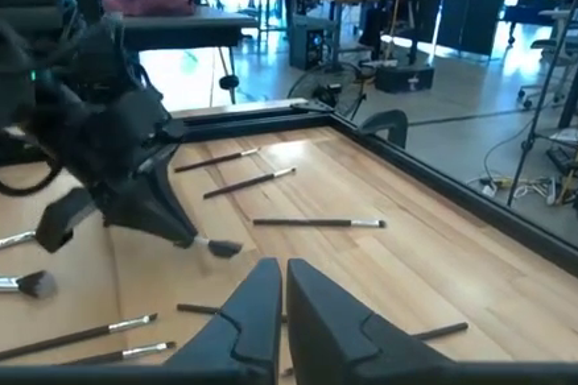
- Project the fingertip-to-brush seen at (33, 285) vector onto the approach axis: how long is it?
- 0.21 metres
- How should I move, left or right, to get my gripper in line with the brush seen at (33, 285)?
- left
